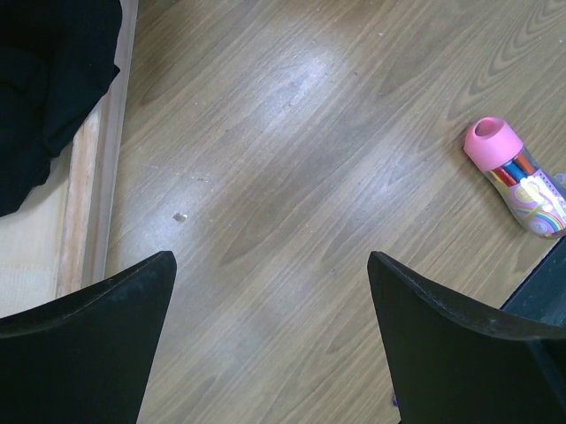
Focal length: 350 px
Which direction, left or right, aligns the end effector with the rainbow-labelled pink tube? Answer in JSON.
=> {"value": "right"}
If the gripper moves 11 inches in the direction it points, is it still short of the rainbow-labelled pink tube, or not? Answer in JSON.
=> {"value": false}
